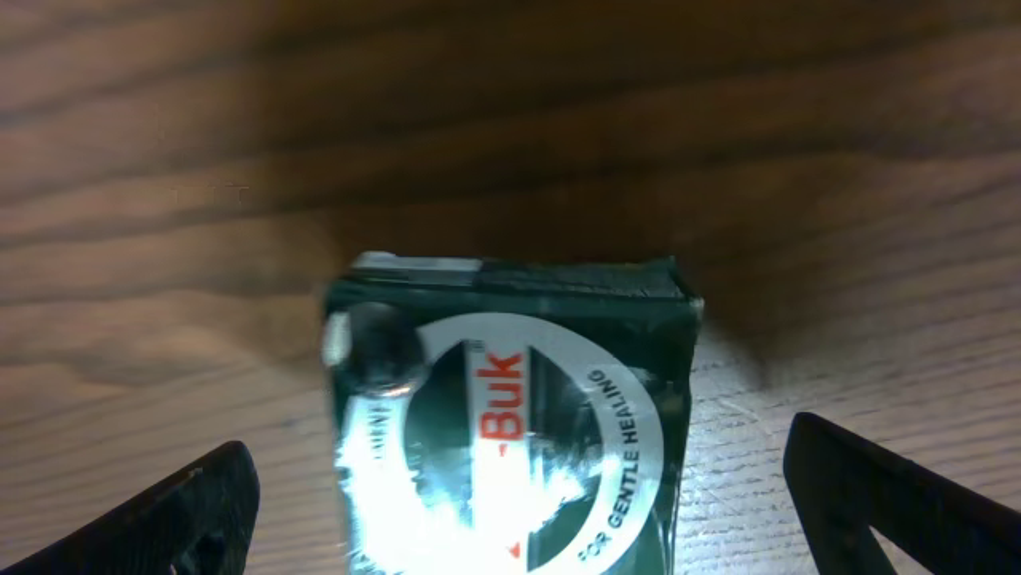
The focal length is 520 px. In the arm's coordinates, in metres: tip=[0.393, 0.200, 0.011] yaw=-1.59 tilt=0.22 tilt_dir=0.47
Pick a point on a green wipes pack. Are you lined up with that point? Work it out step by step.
Green wipes pack: at (508, 366)
Spot straight below the gripper: (504, 475)
Gap right in the picture ≈ 0.002 m
Gap up in the picture ≈ 0.024 m
Picture right, in the arm's axes = (cos(yaw), sin(yaw)) = (cos(-1.59), sin(-1.59)) = (-0.019, -1.000)
Picture up, in the arm's axes = (-sin(yaw), cos(yaw)) = (1.000, -0.019)
Move = gap right · picture right + gap up · picture up = 0.002 · (-0.019, -1.000) + 0.024 · (1.000, -0.019) = (0.024, -0.002) m
New position = tip + move = (0.393, 0.200) + (0.024, -0.002) = (0.417, 0.198) m
Length of the move = √(0.024² + (-0.002)²) = 0.024 m
Lined up (within 0.02 m)? 0.024 ≥ 0.02, so no
